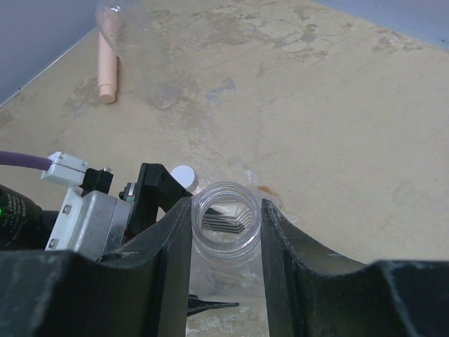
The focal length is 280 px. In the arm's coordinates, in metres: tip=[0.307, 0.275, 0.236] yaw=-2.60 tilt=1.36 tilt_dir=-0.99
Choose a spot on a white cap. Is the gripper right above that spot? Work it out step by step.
White cap: pixel (183, 173)
Spot straight below the gripper: (259, 268)
Error right in the image ≈ -0.102 m
Error up in the image ≈ 0.130 m
Image right, in the arm's axes = (cos(yaw), sin(yaw)) = (cos(-2.60), sin(-2.60)) = (-0.857, -0.516)
Image up, in the arm's axes = (-sin(yaw), cos(yaw)) = (0.516, -0.857)
Move = error right * image right + error up * image up = -0.102 * (-0.857, -0.516) + 0.130 * (0.516, -0.857) = (0.154, -0.059) m
New position = tip + move = (0.307, 0.275) + (0.154, -0.059) = (0.461, 0.216) m
Length of the move = sqrt(0.154^2 + (-0.059)^2) = 0.165 m
Lined up (within 0.02 m)? 0.165 >= 0.02, so no
